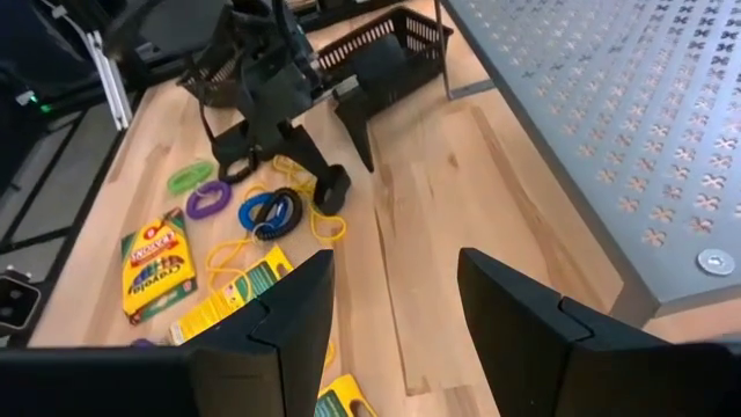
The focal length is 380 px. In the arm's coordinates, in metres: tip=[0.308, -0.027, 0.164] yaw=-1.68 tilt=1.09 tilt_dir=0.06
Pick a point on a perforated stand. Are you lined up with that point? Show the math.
Perforated stand: pixel (602, 127)
Going straight down, the gripper lands at: (469, 407)
Error right in the picture ≈ 0.089 m
Error up in the picture ≈ 0.084 m
Picture right, in the arm's axes = (cos(yaw), sin(yaw)) = (cos(-1.68), sin(-1.68)) = (-0.109, -0.994)
Picture up, in the arm's axes = (-sin(yaw), cos(yaw)) = (0.994, -0.109)
Move = error right × picture right + error up × picture up = 0.089 × (-0.109, -0.994) + 0.084 × (0.994, -0.109) = (0.074, -0.098) m
Goal = tip + move = (0.308, -0.027) + (0.074, -0.098) = (0.382, -0.125) m
Distance to move = √(0.074² + (-0.098)²) = 0.123 m
Lined up (within 0.02 m)? 0.123 ≥ 0.02, so no
